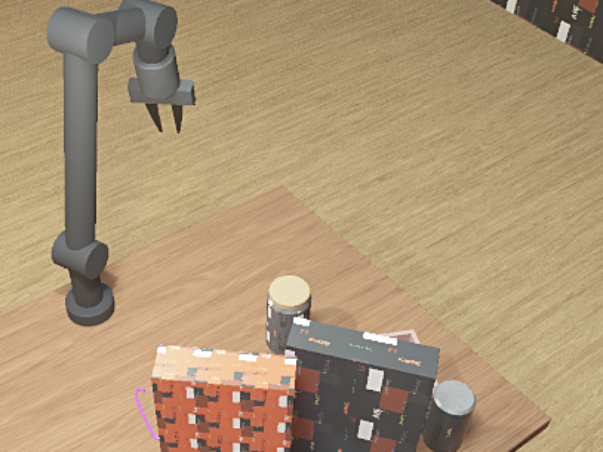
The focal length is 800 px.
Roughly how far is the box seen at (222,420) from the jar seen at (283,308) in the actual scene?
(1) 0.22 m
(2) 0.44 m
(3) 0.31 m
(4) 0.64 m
3
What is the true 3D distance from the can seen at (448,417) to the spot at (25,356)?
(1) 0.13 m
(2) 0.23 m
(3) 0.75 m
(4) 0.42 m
3
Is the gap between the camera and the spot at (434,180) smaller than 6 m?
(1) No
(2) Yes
2
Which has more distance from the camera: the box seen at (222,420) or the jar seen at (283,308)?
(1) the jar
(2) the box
1
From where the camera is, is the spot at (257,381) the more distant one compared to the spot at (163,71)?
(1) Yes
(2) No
2
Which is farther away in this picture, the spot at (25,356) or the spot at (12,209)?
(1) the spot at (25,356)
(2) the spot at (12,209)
2
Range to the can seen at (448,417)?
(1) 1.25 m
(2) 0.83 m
1
